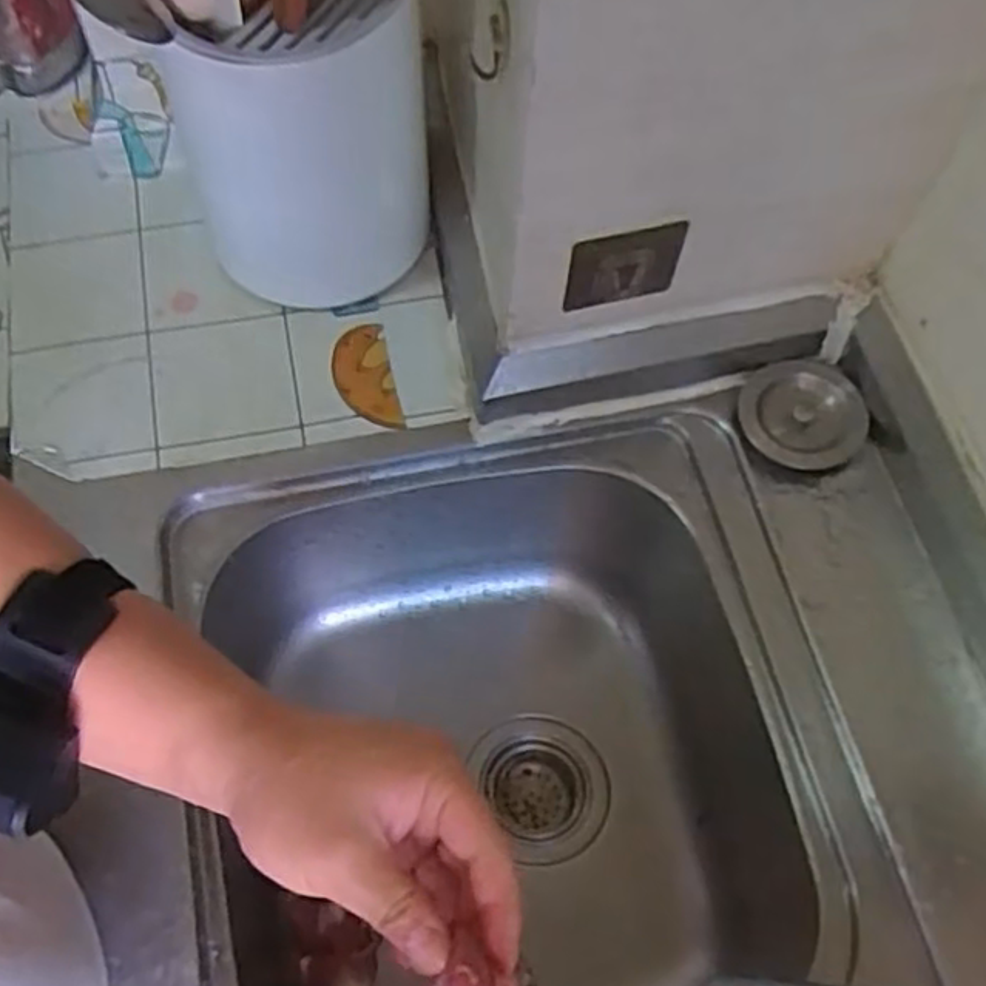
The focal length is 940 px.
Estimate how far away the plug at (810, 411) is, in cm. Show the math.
Opposite edges: (734, 416), (870, 416)
True span: about 9.3 cm
Span in pixels = 870 - 734 = 136 px
Depth = focal length * true span / span in pixels = 940 * 9.3 / 136 = 64.3 cm
